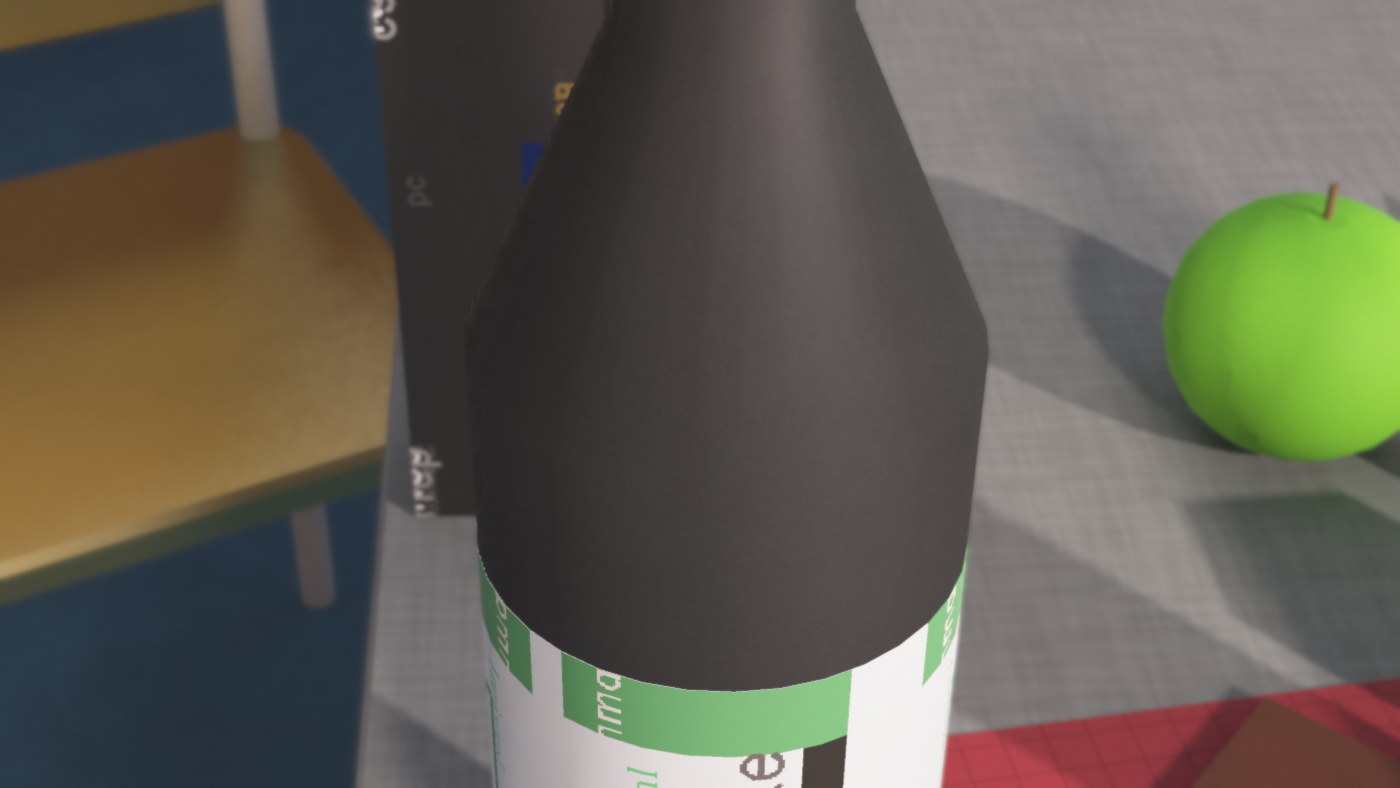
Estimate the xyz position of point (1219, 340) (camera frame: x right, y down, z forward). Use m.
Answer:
(0.136, -0.014, 0.558)

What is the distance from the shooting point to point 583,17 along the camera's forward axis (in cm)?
47.9

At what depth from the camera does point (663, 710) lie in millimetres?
304

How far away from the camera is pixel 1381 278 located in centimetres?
54.8

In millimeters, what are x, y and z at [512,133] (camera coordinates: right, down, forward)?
(-44, -61, 496)

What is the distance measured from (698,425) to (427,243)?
0.25 m

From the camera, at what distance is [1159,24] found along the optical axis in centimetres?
80.2

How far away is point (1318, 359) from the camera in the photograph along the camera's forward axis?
0.55 meters

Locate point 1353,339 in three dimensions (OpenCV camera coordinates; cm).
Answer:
(16.7, -1.4, 54.4)

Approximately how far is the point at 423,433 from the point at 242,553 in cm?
139.3

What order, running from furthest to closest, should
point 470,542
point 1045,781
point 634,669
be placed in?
point 470,542 → point 1045,781 → point 634,669

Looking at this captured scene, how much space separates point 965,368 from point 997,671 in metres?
0.24

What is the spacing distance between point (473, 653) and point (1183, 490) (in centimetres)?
19.8

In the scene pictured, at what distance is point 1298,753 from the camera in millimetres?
485

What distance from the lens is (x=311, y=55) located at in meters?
2.65

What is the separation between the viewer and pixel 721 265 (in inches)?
10.73

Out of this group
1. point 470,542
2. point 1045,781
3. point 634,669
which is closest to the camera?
point 634,669

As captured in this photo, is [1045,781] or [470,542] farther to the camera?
[470,542]

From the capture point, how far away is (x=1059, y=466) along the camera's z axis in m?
0.59

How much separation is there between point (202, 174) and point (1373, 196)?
1.01 metres

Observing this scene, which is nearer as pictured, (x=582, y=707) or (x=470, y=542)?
(x=582, y=707)

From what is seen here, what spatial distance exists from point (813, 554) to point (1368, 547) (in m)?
0.32

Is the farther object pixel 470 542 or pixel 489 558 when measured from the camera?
pixel 470 542
